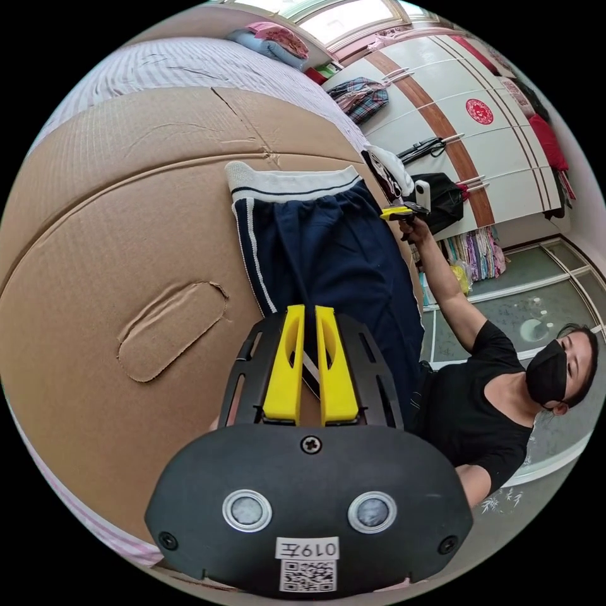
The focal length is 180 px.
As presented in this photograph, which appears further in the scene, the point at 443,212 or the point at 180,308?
the point at 443,212

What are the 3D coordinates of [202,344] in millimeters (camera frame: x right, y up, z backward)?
(-116, -41, -178)

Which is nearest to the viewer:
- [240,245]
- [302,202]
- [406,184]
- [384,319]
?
[240,245]

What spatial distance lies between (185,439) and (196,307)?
0.15 m

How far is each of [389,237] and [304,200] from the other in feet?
1.61

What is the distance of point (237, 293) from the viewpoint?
218mm

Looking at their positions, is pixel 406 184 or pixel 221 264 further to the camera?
pixel 406 184

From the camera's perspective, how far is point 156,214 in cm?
15.3

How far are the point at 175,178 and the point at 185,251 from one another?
4.78 inches

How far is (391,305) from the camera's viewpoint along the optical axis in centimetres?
53.1

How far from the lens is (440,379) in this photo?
658mm

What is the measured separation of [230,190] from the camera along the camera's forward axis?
0.748 ft

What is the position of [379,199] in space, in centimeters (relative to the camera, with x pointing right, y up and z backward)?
(36.9, 54.4, -74.9)

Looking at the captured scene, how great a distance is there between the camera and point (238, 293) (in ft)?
0.72

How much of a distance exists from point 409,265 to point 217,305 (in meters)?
0.96

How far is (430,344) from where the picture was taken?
1.89 meters

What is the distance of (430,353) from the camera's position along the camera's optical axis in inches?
70.70

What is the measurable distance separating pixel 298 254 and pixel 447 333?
2386 millimetres

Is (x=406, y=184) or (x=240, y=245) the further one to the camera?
(x=406, y=184)

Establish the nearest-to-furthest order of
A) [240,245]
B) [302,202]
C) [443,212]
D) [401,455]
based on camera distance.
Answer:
[401,455] → [240,245] → [302,202] → [443,212]

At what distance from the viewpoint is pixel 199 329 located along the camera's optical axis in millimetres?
178

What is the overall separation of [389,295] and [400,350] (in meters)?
0.20

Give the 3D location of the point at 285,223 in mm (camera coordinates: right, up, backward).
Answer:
(-33, 138, -273)
